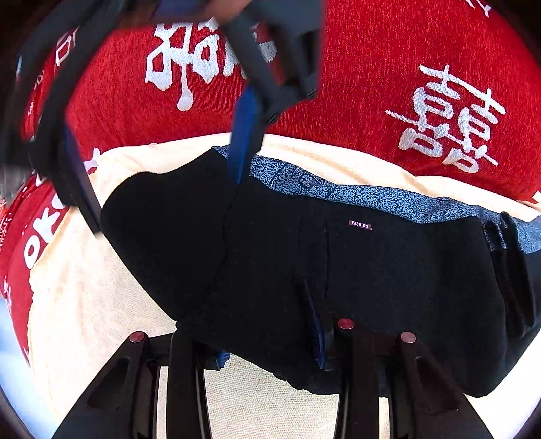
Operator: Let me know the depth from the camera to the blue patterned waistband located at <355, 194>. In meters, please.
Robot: 0.173 meters.
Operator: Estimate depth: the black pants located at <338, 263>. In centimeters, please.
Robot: 15.2 centimeters.
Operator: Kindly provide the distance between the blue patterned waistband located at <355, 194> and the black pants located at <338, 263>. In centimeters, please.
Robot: 6.5 centimeters.
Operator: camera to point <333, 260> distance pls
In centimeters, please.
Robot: 15.2 centimeters.
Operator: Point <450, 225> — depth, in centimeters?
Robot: 16.4 centimeters.
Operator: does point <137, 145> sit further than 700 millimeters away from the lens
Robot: No.
